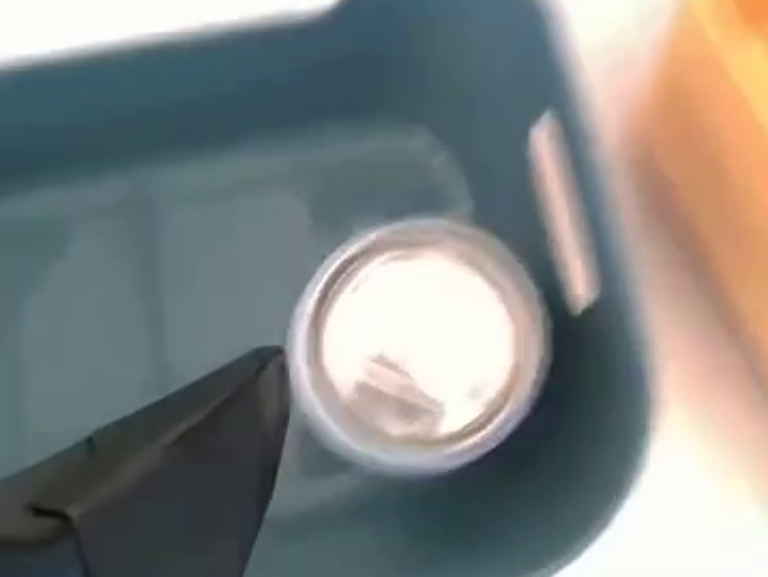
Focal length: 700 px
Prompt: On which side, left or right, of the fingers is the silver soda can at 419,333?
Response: left

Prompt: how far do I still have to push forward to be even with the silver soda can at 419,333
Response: 5.1 cm

